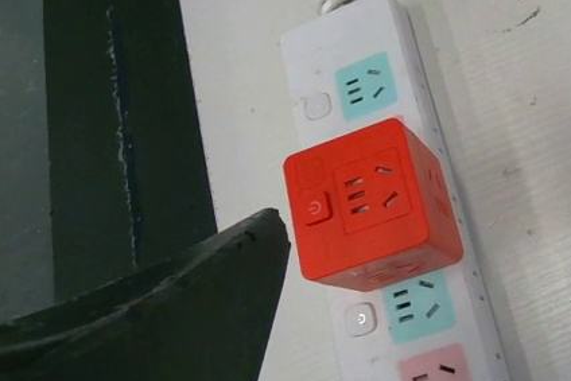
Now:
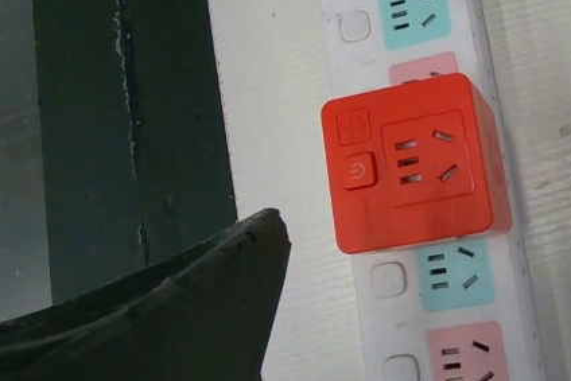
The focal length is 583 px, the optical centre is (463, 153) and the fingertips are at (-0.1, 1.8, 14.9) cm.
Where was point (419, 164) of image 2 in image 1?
[365, 196]
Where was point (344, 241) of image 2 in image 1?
[307, 269]
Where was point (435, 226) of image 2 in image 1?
[382, 245]
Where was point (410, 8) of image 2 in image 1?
[362, 85]
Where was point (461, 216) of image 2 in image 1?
[403, 233]
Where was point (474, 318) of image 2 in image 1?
[439, 343]
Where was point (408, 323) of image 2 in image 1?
[381, 357]
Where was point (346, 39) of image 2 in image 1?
[311, 118]
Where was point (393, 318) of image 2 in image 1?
[368, 354]
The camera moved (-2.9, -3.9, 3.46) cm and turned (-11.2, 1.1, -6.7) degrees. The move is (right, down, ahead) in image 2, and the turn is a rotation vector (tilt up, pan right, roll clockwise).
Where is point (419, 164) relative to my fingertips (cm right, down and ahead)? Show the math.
In image 1: (365, 196)
Lens distortion: small
Corrected for the turn = (365, 196) rotated by (11.2, -1.1, 6.7) degrees = (355, 69)
Shift in y = 69 - 164 = -95 px
Pixels from centre = 69 - 153 = -84 px
Depth = (focal length * move down - pixels from centre * move ahead) / shift = (583 * (-3.9) - (-84) * 3.46) / (-95) = (-2273.7 - (-290.64)) / (-95) = -1983.06 / (-95) = 20.9 cm
Right of the camera = (x - centre x) * depth / focal length = (419 - 463) * 20.9 / 583 = -1.6 cm
Down from the camera = (y - centre y) * depth / focal length = (164 - 153) * 20.9 / 583 = 0.4 cm
From the fingertips = (right, down, depth) - fingertips = (-1.6, 0.4, 20.9) - (-0.1, 1.8, 14.9) = (-1.5, -1.4, 6.0) cm
Between the fingers? no
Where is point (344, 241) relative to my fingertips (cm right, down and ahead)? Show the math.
In image 1: (307, 269)
Lens distortion: small
Corrected for the turn = (307, 269) rotated by (11.2, -1.1, 6.7) degrees = (292, 135)
Shift in y = 135 - 241 = -106 px
Pixels from centre = 135 - 153 = -18 px
Depth = (focal length * move down - pixels from centre * move ahead) / shift = (583 * (-3.9) - (-18) * 3.46) / (-106) = (-2273.7 - (-62.28)) / (-106) = -2211.42 / (-106) = 20.9 cm
Right of the camera = (x - centre x) * depth / focal length = (344 - 463) * 20.9 / 583 = -4.3 cm
Down from the camera = (y - centre y) * depth / focal length = (241 - 153) * 20.9 / 583 = 3.2 cm
From the fingertips = (right, down, depth) - fingertips = (-4.3, 3.2, 20.9) - (-0.1, 1.8, 14.9) = (-4.2, 1.4, 6.0) cm
Between the fingers? no
